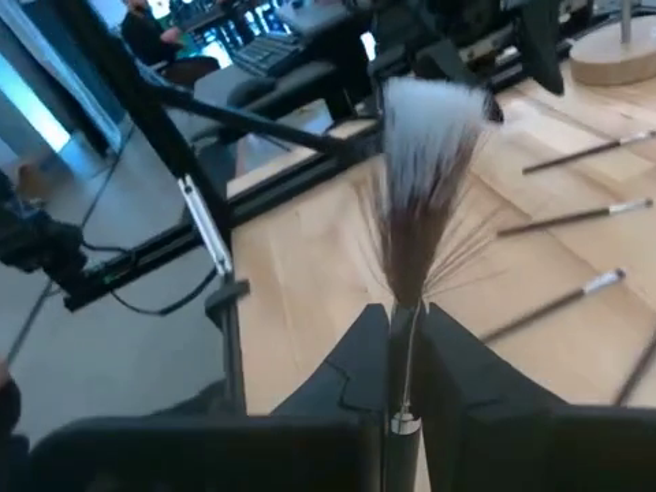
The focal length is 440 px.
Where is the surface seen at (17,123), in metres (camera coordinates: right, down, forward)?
(-3.365, -1.328, 5.003)

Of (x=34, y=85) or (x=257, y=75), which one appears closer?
(x=257, y=75)

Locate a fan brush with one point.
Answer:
[420,166]

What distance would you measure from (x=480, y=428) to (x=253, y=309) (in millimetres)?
485

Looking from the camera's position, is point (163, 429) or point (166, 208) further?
point (166, 208)

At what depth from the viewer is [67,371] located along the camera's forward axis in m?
2.221

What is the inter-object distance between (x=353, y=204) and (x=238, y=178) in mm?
321

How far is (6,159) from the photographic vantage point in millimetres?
4861

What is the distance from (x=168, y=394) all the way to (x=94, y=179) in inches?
143.99

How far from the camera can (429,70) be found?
0.327m

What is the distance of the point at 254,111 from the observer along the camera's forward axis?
3.130ft

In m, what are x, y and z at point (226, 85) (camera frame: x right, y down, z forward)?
(-0.253, -0.403, 1.131)

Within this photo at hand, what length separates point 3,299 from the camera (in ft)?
10.725

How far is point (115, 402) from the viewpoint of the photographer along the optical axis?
1884 mm

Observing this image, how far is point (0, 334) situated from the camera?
9.367 feet

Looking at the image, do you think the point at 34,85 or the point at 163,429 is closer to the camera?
the point at 163,429

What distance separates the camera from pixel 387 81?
35.2 centimetres

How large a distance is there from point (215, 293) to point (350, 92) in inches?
23.19
